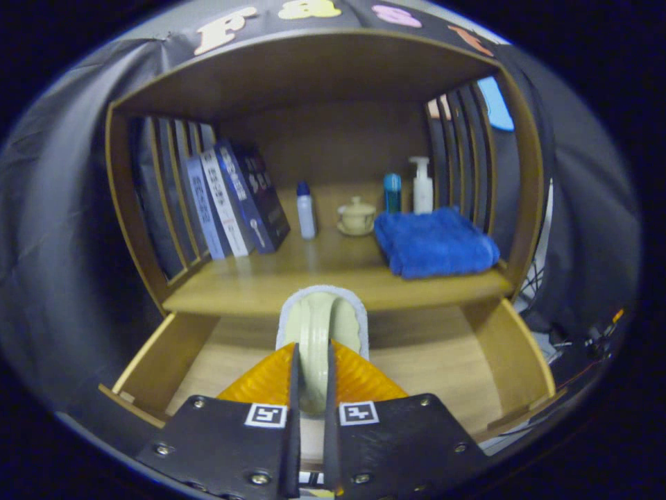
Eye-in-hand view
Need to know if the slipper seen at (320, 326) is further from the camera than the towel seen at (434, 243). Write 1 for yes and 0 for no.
0
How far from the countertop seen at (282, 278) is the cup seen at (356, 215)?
215 millimeters
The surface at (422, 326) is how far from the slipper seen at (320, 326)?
296 millimeters
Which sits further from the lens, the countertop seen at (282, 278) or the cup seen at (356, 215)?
The cup
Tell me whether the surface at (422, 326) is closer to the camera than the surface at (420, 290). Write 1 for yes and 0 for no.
0
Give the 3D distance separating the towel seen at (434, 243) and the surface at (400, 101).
434 millimeters
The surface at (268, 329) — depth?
386 millimeters
